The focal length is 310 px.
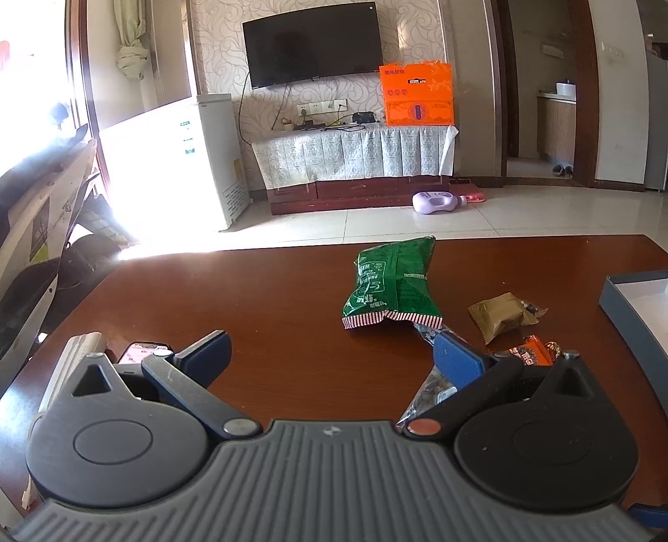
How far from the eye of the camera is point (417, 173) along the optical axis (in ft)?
5.82

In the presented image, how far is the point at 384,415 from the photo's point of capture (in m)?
0.25

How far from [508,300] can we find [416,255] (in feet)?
0.43

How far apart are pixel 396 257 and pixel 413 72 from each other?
1.55m

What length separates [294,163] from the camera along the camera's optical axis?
1.85 metres

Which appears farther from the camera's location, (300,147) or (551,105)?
(551,105)

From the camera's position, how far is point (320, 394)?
28.5 cm

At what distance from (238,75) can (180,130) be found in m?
0.78

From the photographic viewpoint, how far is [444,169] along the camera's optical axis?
5.685 ft

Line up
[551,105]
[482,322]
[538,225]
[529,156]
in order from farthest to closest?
[529,156] > [551,105] > [538,225] > [482,322]

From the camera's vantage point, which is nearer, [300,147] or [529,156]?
[300,147]

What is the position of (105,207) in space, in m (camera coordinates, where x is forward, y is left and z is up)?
(1.032, 0.962, 0.213)

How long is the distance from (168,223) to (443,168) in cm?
188.1

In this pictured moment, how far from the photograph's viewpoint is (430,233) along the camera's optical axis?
5.058ft

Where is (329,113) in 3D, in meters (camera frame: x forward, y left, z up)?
(2.061, 0.005, 1.052)

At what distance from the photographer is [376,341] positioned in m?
0.34

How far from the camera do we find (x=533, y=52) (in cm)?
227.1

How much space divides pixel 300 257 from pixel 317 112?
186.5 centimetres

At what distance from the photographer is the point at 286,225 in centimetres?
186.9

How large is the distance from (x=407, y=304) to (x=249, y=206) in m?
2.16

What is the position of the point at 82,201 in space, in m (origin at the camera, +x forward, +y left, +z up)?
(0.807, 0.884, 0.197)

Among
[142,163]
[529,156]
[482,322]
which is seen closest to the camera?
[482,322]

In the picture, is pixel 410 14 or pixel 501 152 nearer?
pixel 410 14
